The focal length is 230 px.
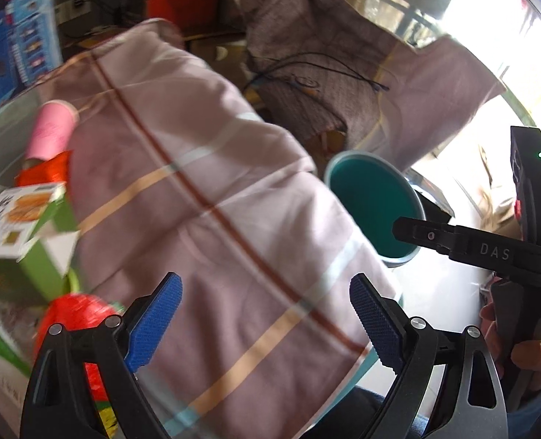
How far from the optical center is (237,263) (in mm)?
199

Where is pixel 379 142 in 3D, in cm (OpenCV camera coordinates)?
(29.6, -20.4, 53.3)

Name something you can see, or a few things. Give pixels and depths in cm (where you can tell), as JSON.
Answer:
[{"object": "green-and-white carton", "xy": [21, 216]}, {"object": "pink striped tablecloth", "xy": [212, 205], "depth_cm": 20.3}, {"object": "pink cup", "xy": [50, 131]}, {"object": "red wrapper", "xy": [72, 315]}]

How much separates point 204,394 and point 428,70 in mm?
803

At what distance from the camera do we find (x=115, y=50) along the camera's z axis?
0.857 ft

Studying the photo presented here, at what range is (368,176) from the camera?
0.458m

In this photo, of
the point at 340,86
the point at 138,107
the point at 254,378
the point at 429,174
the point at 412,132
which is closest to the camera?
the point at 254,378

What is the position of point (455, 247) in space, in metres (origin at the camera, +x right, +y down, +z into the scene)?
(0.115, 0.018, 0.105)

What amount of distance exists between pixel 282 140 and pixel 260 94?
0.999 feet

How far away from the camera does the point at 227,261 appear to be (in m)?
0.197

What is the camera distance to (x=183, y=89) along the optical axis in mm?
250

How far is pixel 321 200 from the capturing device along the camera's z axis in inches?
9.38

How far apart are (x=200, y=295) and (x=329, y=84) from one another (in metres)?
0.476

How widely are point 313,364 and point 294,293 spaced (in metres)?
0.071

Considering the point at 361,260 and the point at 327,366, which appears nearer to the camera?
the point at 327,366

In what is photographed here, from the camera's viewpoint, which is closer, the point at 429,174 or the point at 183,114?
the point at 183,114

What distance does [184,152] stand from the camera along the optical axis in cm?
24.0

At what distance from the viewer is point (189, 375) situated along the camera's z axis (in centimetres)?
14.5
